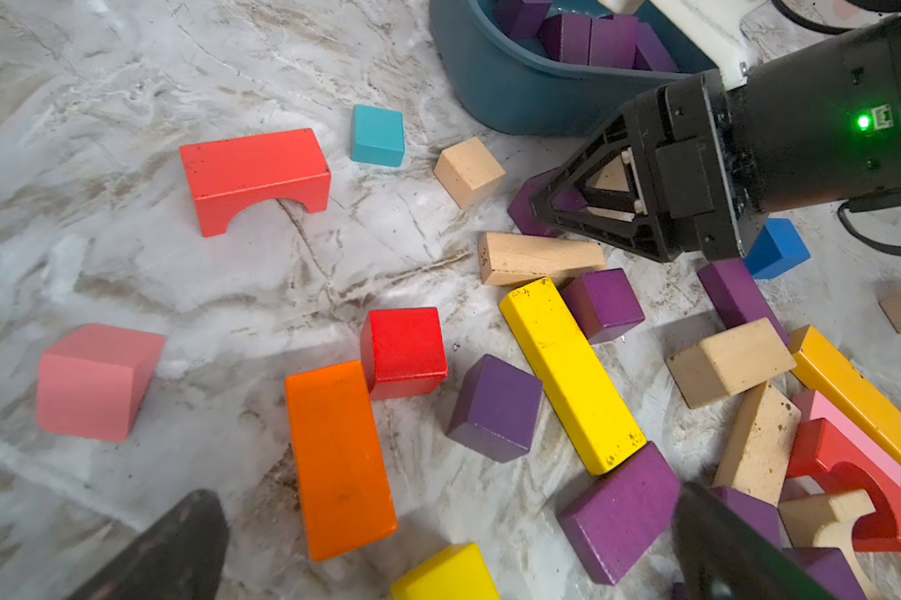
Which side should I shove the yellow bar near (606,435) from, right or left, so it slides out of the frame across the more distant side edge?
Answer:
right
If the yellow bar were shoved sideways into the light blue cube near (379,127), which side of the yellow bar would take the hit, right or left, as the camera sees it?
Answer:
left
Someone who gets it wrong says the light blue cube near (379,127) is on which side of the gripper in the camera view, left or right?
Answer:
right
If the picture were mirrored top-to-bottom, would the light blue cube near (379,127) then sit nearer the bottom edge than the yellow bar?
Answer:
yes
